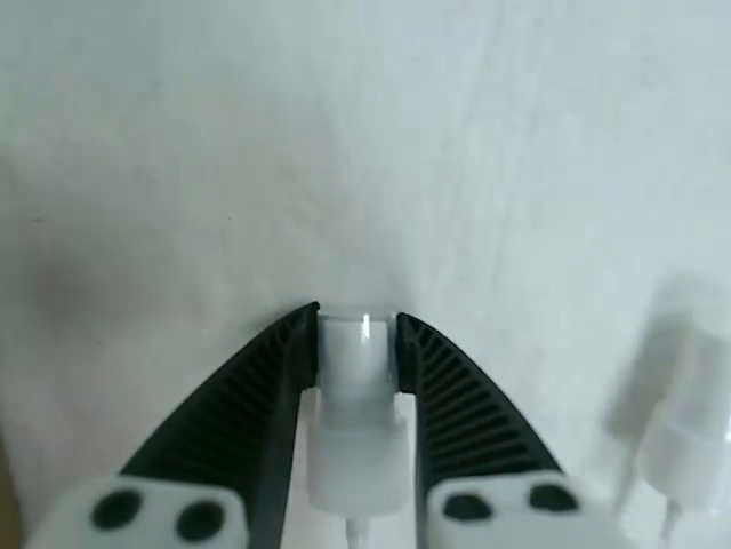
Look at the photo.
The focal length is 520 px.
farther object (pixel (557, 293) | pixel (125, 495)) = pixel (557, 293)
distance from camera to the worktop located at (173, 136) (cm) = 13.9
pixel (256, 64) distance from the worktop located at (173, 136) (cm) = 2.9
